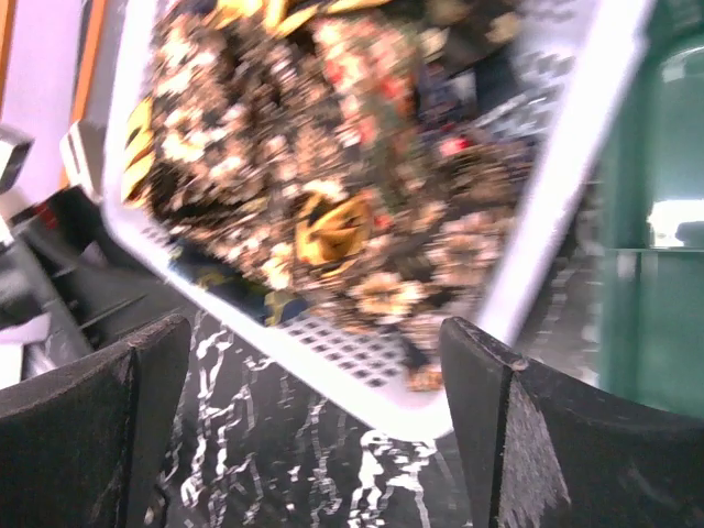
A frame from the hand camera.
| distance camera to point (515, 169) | 252 mm |
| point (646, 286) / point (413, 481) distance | 213 mm |
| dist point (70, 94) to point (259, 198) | 519 mm |
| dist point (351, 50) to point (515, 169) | 104 mm |
